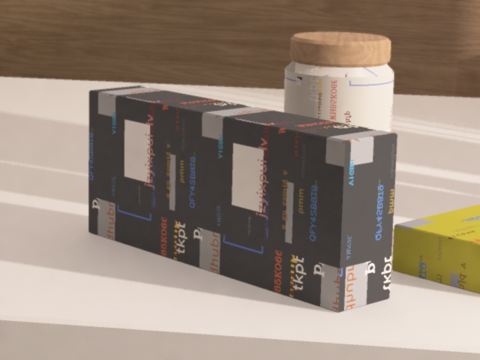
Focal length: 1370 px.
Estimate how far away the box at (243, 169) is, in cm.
72.9
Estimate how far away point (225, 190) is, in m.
0.720
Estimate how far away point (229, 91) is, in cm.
141.4
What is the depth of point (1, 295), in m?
0.686
